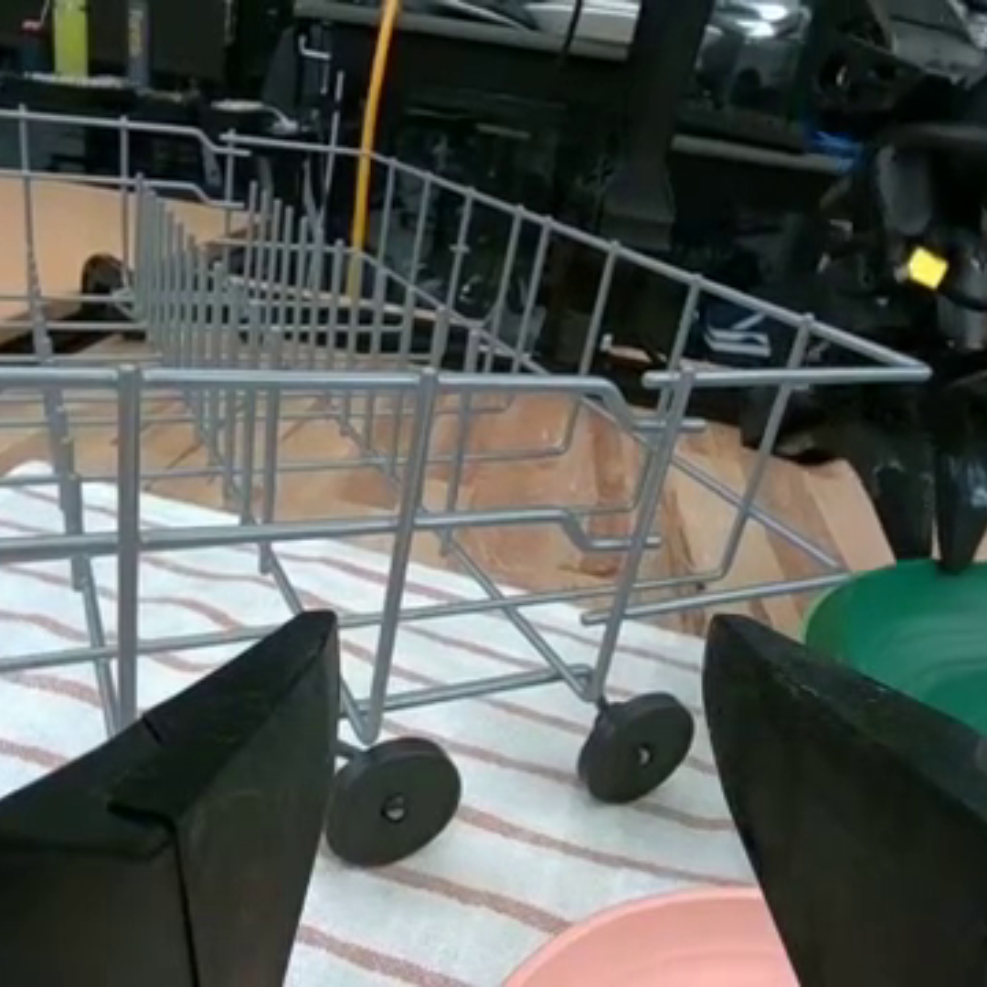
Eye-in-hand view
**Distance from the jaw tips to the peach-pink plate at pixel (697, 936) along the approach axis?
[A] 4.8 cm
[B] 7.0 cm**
B

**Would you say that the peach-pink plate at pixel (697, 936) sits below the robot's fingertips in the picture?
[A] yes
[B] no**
A

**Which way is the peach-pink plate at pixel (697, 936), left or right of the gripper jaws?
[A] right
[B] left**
A

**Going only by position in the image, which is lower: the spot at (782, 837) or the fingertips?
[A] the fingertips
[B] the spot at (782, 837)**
B

